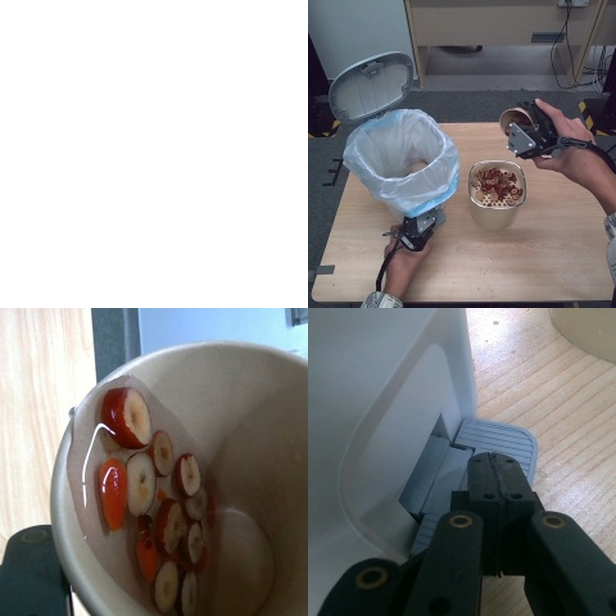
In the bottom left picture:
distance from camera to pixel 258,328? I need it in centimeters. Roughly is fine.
132 cm
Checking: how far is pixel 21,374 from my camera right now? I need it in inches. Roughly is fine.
15 in
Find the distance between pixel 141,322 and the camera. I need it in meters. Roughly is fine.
1.65 m
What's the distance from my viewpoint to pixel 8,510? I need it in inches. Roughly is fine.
14 in
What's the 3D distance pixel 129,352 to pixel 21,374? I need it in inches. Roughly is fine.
55 in
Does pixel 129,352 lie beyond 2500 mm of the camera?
no
